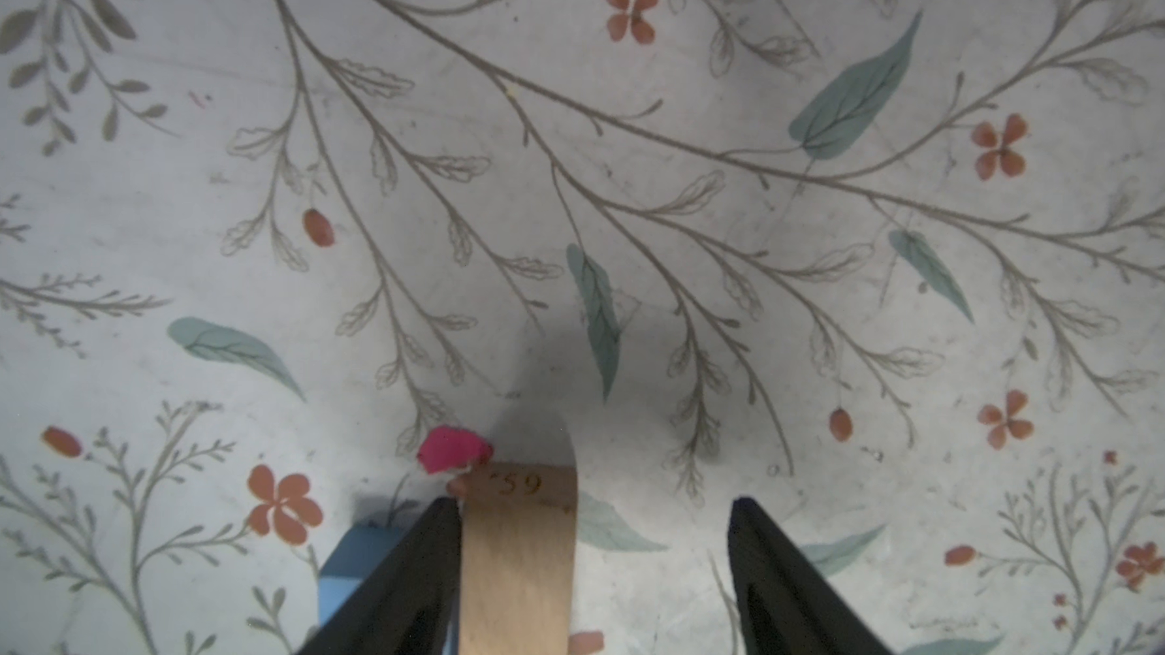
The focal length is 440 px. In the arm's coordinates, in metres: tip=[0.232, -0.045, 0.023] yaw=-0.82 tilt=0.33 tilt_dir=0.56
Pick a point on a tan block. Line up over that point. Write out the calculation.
Tan block: at (519, 557)
Where the gripper would land: (589, 483)
Gap right in the image ≈ -0.016 m
Gap up in the image ≈ -0.006 m
Image right, in the arm's axes = (cos(yaw), sin(yaw)) = (cos(-0.82), sin(-0.82)) = (0.682, -0.731)
Image up, in the arm's axes = (-sin(yaw), cos(yaw)) = (0.731, 0.682)
Move = gap right × image right + gap up × image up = -0.016 × (0.682, -0.731) + (-0.006) × (0.731, 0.682) = (-0.015, 0.008) m
Target = tip + move = (0.232, -0.045) + (-0.015, 0.008) = (0.217, -0.037) m
Distance to move = √((-0.015)² + 0.008²) = 0.017 m
Lined up to begin with (within 0.02 m)? 0.017 < 0.02, so yes
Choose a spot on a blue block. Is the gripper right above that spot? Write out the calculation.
Blue block: at (345, 564)
Where the gripper would land: (589, 483)
Gap right in the image ≈ -0.055 m
Gap up in the image ≈ -0.010 m
Image right, in the arm's axes = (cos(yaw), sin(yaw)) = (cos(-0.82), sin(-0.82)) = (0.682, -0.731)
Image up, in the arm's axes = (-sin(yaw), cos(yaw)) = (0.731, 0.682)
Move = gap right × image right + gap up × image up = -0.055 × (0.682, -0.731) + (-0.010) × (0.731, 0.682) = (-0.045, 0.033) m
Target = tip + move = (0.232, -0.045) + (-0.045, 0.033) = (0.187, -0.012) m
Distance to move = √((-0.045)² + 0.033²) = 0.056 m
Lined up (within 0.02 m)? 0.056 ≥ 0.02, so no
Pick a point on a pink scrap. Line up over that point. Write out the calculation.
Pink scrap: at (451, 450)
Where the gripper would land: (589, 483)
Gap right in the image ≈ -0.033 m
Gap up in the image ≈ 0.009 m
Image right, in the arm's axes = (cos(yaw), sin(yaw)) = (cos(-0.82), sin(-0.82)) = (0.682, -0.731)
Image up, in the arm's axes = (-sin(yaw), cos(yaw)) = (0.731, 0.682)
Move = gap right × image right + gap up × image up = -0.033 × (0.682, -0.731) + 0.009 × (0.731, 0.682) = (-0.016, 0.030) m
Target = tip + move = (0.232, -0.045) + (-0.016, 0.030) = (0.216, -0.015) m
Distance to move = √((-0.016)² + 0.030²) = 0.034 m
Lined up to begin with (within 0.02 m)? 0.034 ≥ 0.02, so no
